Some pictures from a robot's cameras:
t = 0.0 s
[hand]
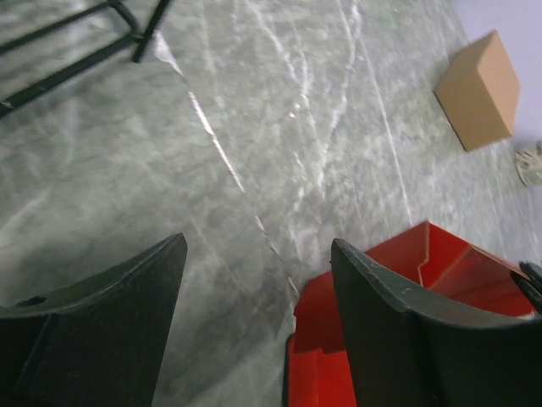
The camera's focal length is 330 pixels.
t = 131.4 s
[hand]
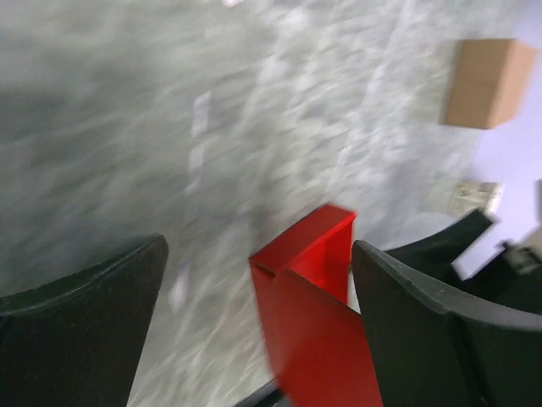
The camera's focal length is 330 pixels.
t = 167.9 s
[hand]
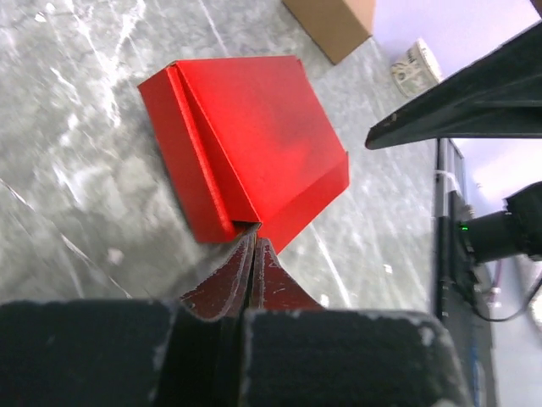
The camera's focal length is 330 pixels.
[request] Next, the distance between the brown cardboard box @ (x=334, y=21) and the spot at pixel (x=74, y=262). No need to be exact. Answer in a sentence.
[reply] A straight line from the brown cardboard box @ (x=334, y=21) to the spot at pixel (x=74, y=262) would be 347 mm long.
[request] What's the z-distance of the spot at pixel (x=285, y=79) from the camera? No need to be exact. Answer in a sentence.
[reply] The photo places the spot at pixel (x=285, y=79) at a depth of 204 mm.
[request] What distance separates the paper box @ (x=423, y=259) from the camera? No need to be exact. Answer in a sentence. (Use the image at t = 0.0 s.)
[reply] Looking through the camera, the paper box @ (x=423, y=259) is about 136 mm away.
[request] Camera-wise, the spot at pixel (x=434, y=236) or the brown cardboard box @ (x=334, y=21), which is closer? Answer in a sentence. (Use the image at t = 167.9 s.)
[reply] Between the spot at pixel (x=434, y=236) and the brown cardboard box @ (x=334, y=21), the one closer to the camera is the brown cardboard box @ (x=334, y=21).
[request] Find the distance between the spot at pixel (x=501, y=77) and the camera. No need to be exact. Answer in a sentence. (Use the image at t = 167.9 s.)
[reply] The distance between the lens and the spot at pixel (x=501, y=77) is 98 mm.
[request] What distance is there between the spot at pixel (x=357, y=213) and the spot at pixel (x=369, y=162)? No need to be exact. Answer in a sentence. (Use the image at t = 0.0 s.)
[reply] The distance from the spot at pixel (x=357, y=213) to the spot at pixel (x=369, y=162) is 52 mm.
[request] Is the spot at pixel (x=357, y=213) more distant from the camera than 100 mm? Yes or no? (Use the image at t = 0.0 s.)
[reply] Yes.
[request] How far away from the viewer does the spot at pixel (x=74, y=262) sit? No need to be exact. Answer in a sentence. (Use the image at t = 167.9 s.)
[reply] Seen from the camera, the spot at pixel (x=74, y=262) lies at a depth of 132 mm.
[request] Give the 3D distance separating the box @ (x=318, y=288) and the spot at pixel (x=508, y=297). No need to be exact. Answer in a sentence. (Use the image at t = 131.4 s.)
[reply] The box @ (x=318, y=288) and the spot at pixel (x=508, y=297) sit about 153 mm from each other.
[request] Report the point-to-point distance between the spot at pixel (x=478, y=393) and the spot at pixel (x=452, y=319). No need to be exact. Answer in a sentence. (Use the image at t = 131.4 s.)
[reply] In the real scene, the spot at pixel (x=478, y=393) and the spot at pixel (x=452, y=319) are separated by 13 mm, point to point.
